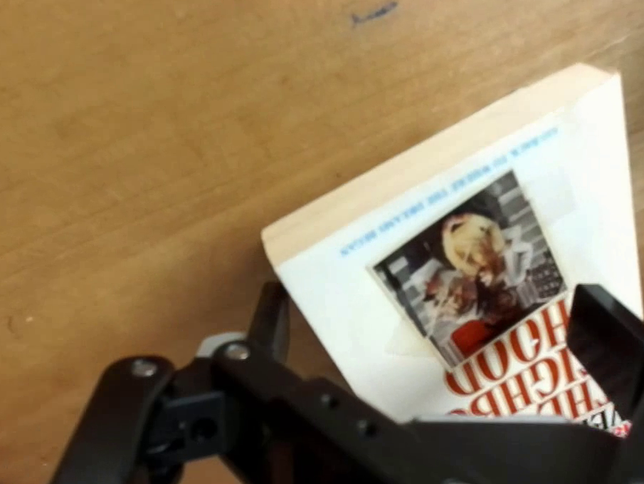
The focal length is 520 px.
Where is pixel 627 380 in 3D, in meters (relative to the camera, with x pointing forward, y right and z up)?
(0.129, 0.076, -0.034)

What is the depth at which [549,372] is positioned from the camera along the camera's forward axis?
191 millimetres

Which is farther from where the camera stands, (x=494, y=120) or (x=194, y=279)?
(x=194, y=279)

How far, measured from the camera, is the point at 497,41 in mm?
173

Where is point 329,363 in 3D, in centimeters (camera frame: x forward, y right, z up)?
(22.8, 0.3, -5.3)

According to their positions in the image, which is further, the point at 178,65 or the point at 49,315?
the point at 49,315

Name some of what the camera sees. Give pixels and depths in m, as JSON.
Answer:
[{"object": "book", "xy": [474, 261], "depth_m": 0.165}, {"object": "desk", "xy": [48, 165], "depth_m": 0.157}]

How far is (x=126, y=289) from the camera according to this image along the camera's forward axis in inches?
7.28

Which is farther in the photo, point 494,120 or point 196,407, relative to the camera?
point 494,120

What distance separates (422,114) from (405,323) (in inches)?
2.81

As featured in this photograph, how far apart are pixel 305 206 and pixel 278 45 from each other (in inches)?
2.11

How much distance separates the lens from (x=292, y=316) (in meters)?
0.210

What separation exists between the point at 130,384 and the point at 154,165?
0.083m

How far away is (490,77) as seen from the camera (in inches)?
7.03

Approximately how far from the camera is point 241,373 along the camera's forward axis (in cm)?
10.8

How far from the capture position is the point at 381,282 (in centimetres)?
16.1

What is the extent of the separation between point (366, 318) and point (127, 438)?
0.090 meters

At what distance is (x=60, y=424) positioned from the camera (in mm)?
208
